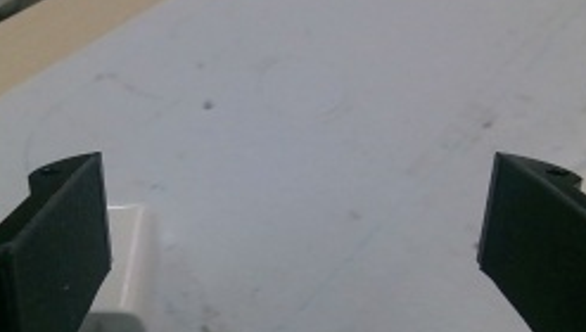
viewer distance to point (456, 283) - 0.229 metres.
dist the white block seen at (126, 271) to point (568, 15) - 0.313 metres.
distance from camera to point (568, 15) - 0.344 metres.
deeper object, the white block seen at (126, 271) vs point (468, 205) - Point (468, 205).
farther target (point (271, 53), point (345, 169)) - Point (271, 53).
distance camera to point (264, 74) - 0.302 metres.
